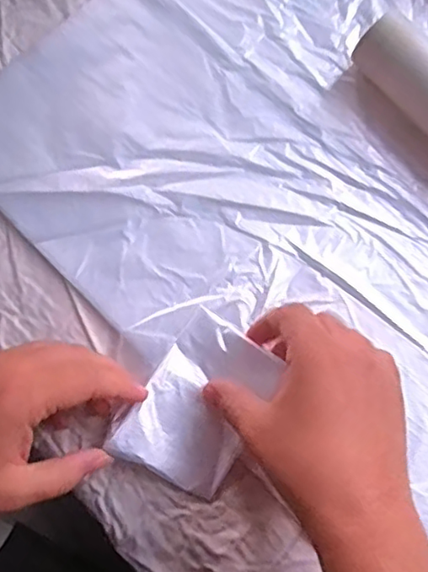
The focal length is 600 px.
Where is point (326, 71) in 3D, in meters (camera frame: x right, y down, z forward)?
(0.074, -0.141, 0.397)

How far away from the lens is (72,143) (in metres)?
0.374

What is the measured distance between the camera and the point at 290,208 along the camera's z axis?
37.3cm

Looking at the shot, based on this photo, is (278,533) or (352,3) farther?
(352,3)

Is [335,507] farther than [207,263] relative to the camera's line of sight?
No

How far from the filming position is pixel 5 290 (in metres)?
0.356

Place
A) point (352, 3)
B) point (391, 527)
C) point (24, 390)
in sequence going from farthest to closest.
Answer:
point (352, 3)
point (24, 390)
point (391, 527)

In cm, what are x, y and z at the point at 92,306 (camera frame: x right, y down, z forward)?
(-7.2, 1.2, 35.3)

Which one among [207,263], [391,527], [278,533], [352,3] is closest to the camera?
[391,527]

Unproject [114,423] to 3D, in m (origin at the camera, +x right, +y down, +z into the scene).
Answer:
(-0.055, 0.076, 0.330)

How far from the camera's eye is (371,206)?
0.376 m

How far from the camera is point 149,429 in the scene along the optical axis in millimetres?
329

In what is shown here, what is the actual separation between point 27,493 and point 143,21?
11.91 inches

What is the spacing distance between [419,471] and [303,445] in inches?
4.30

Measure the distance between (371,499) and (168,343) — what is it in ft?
0.461

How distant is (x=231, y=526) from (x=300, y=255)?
0.160m

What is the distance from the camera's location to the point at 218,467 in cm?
33.3

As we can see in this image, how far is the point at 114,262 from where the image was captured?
0.359 meters

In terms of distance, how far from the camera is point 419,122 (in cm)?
38.5

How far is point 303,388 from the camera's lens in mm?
280

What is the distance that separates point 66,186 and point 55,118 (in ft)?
0.153

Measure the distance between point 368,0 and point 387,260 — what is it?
182 millimetres

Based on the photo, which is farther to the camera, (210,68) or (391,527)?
(210,68)
